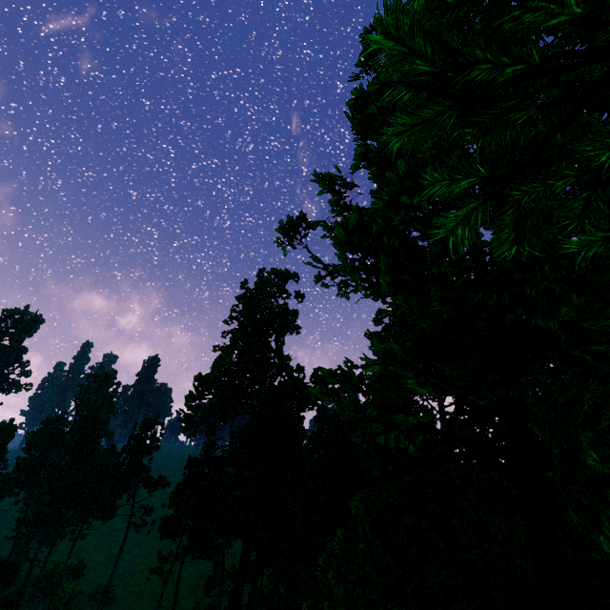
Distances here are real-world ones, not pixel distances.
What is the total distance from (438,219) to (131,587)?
276 feet

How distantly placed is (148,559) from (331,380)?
8584cm

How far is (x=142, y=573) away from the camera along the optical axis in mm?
61438

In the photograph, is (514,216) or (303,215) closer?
(514,216)

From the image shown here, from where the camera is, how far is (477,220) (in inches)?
76.8

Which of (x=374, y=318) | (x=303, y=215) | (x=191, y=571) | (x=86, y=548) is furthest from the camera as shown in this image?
(x=86, y=548)

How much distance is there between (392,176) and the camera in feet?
20.1

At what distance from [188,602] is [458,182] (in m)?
79.7

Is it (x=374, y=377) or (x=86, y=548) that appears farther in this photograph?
(x=86, y=548)

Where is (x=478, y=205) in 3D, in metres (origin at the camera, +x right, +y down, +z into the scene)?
(1.12, -0.64, 1.96)

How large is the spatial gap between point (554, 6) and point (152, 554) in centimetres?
9423

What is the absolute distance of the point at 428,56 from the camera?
181cm

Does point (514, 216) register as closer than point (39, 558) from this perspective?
Yes

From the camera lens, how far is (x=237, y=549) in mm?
72375

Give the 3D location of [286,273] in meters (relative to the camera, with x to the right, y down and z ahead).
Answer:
(-3.29, -5.65, 53.94)

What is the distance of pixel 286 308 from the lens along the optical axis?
49.6m

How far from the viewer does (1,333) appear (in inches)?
3130

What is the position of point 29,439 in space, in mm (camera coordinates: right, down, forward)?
(-54847, 26808, 60625)

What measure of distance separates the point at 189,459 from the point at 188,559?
2584 cm

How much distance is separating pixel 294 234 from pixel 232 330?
1469 inches

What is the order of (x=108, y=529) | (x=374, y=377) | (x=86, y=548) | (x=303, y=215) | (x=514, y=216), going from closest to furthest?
(x=514, y=216) < (x=374, y=377) < (x=303, y=215) < (x=86, y=548) < (x=108, y=529)

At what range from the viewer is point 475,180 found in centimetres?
200

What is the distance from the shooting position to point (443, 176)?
84.4 inches
